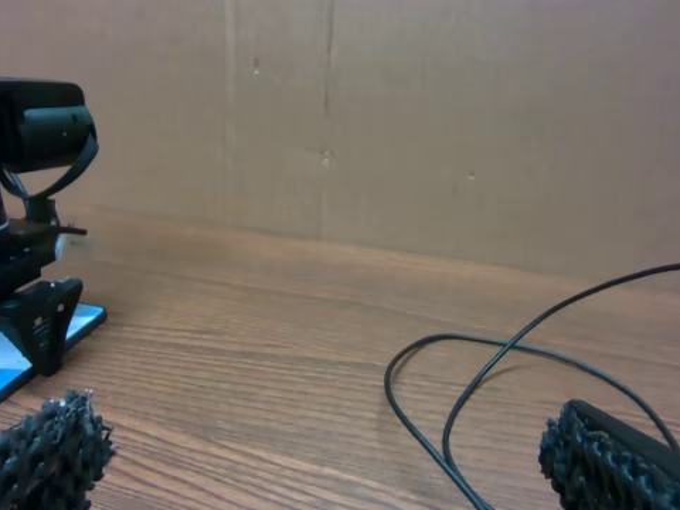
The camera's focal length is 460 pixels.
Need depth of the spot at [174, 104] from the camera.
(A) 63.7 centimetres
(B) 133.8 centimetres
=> A
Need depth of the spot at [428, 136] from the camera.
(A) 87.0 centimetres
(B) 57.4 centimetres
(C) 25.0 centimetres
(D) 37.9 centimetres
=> B
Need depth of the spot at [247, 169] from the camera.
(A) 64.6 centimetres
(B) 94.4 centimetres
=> A
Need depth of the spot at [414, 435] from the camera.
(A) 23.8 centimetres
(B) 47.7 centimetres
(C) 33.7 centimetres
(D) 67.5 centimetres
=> C
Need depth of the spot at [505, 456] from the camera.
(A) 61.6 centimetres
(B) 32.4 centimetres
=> B
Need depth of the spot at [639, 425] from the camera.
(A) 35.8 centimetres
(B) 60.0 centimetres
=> A
